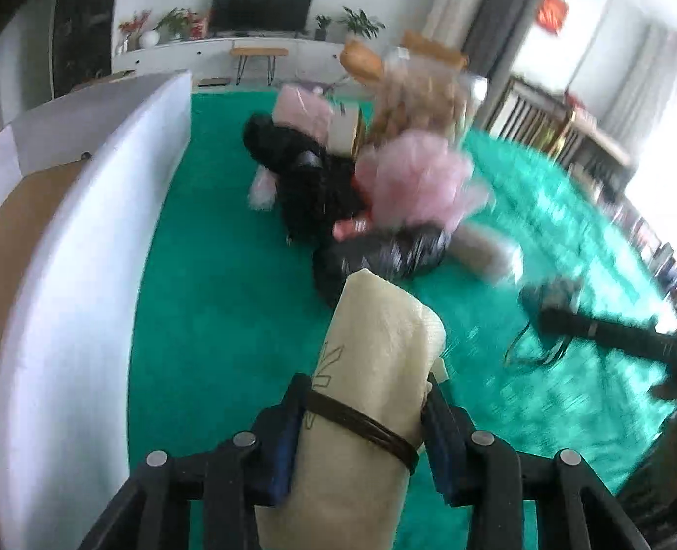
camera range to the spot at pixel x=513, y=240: 33.3 cm
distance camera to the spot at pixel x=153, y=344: 17.1 cm
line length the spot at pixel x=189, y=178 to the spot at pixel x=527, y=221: 44.6 cm
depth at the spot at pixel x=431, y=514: 13.0 cm
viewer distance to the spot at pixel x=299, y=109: 31.1 cm
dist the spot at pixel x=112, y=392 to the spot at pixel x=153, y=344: 4.6 cm
